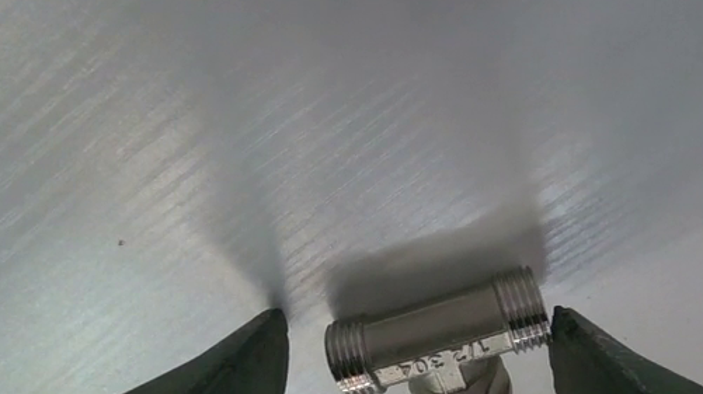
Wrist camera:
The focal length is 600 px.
What is the depth value of the tiny silvery metal fitting? -> 5.6 in
